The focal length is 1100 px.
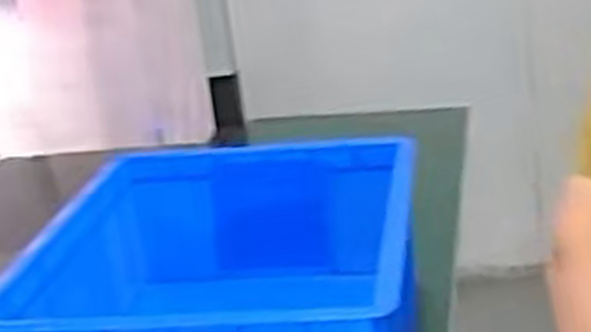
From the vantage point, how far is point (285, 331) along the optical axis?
0.721 meters

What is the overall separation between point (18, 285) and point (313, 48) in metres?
2.060

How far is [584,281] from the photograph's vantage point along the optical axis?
0.907 meters

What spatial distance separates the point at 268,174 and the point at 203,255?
10.7 cm

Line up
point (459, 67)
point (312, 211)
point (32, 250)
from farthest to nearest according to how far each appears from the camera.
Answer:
point (459, 67), point (312, 211), point (32, 250)

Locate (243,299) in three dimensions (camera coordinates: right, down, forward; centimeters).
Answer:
(-5.3, 13.6, 110.6)

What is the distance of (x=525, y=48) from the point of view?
2.726 meters

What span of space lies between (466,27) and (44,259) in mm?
2023

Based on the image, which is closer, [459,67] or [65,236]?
[65,236]

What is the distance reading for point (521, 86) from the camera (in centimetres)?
275.8

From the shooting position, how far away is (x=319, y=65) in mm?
2861

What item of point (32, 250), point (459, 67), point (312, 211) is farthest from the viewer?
point (459, 67)

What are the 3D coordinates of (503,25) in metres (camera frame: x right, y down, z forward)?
(0.514, -0.346, 2.721)

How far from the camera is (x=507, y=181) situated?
281.0 centimetres

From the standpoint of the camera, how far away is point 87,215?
96.1cm

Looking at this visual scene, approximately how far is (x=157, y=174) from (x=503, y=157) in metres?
1.831

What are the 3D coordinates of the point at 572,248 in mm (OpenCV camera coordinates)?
(239, 72, 942)

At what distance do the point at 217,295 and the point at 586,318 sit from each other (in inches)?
15.32

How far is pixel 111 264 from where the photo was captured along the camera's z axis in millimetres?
1029

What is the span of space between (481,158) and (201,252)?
1.799 metres

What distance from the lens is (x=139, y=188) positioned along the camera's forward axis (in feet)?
3.603

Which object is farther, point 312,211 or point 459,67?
point 459,67
